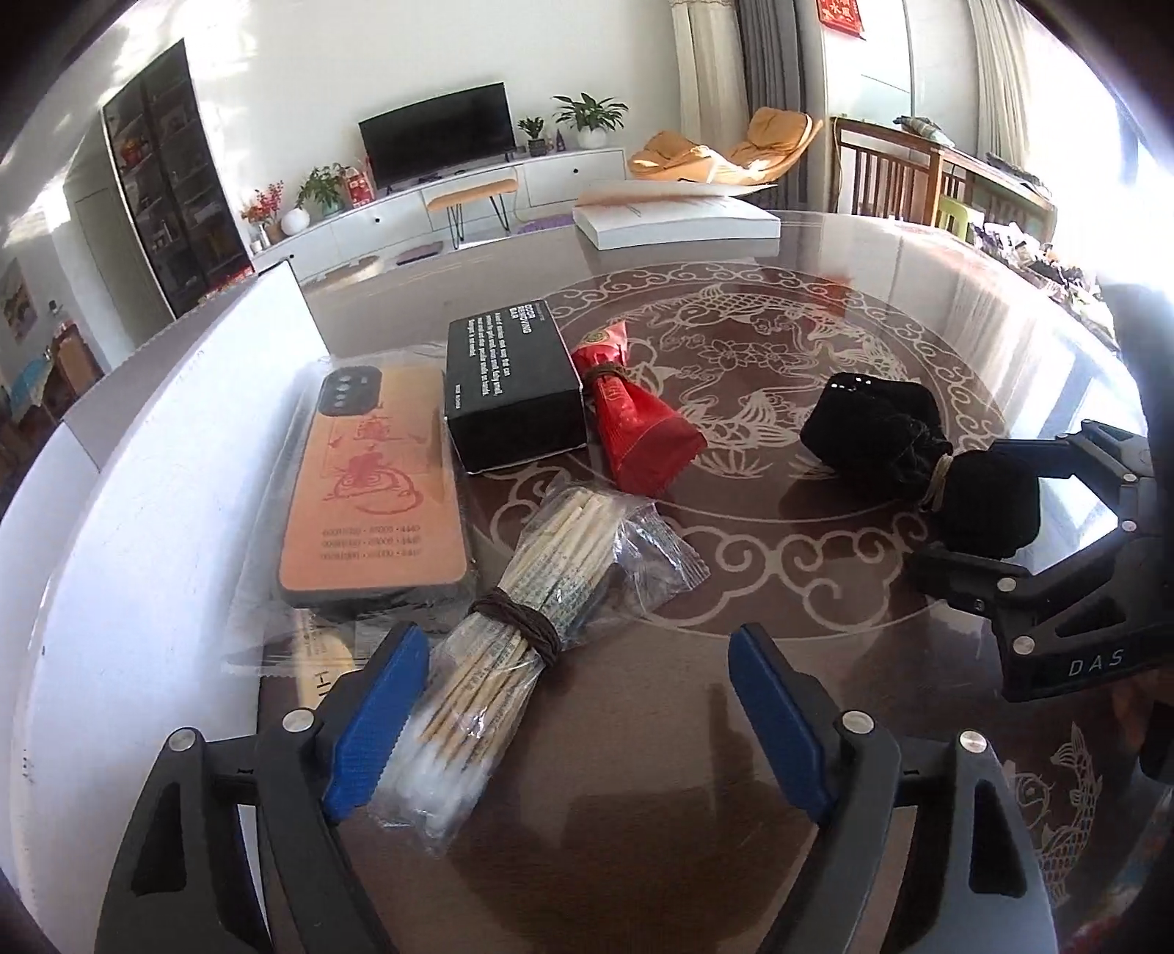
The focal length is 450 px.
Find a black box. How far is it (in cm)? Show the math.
Pixel: (511, 382)
Edge pixels: (445, 403), (574, 369)
Apparent size = √((574 − 445)² + (403 − 369)²) = 133 px
Actual size ≈ 5.7 cm
Distance from the camera = focal length × actual size ÷ apparent size = 450 × 5.7 ÷ 133 = 19.3 cm
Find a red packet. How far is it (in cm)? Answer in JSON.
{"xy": [650, 442], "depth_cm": 16.7}
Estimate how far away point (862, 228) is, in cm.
43.3
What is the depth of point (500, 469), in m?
0.204
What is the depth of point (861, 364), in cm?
22.9
